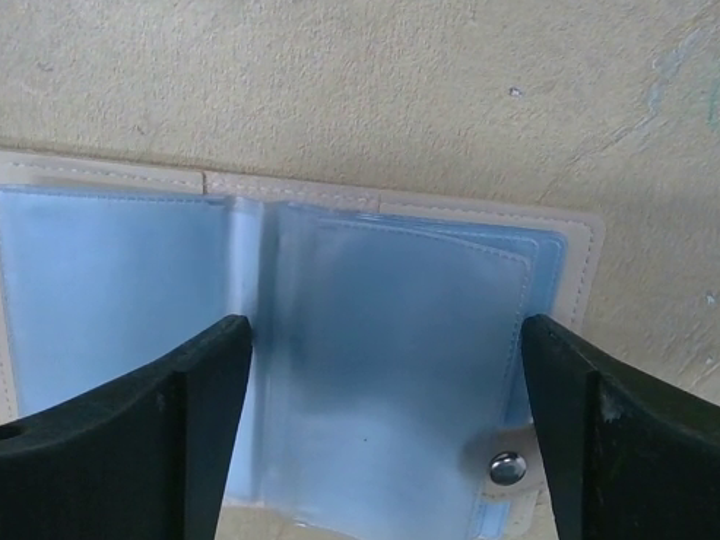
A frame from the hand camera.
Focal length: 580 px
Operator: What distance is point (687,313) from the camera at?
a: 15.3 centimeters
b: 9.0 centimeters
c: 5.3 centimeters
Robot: a
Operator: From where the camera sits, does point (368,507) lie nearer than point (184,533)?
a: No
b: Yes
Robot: a
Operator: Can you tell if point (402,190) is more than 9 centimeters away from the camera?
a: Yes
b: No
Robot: a
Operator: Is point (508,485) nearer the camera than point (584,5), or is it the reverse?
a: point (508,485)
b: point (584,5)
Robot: b
